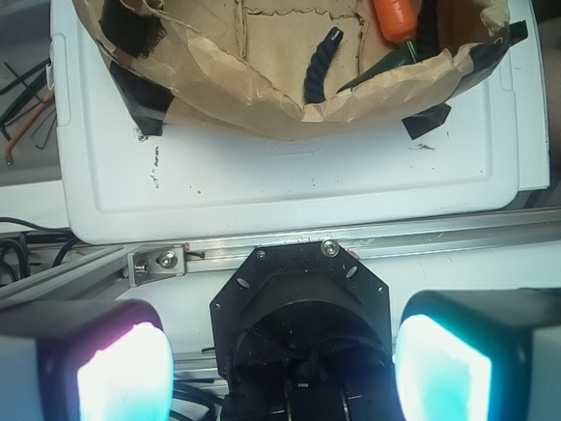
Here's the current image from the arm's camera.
From the viewpoint of this photo, point (x=445, y=157) is 28.2 cm away.
Looking through the camera, point (x=376, y=237) is about 28.0 cm away.
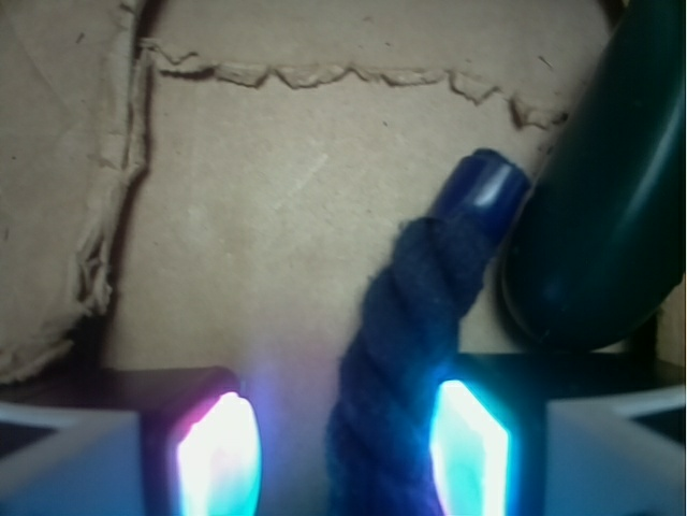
From the viewpoint of this photo, point (x=117, y=151) is 6.8 cm away.
Looking through the camera, point (x=495, y=218) is about 6.1 cm away.
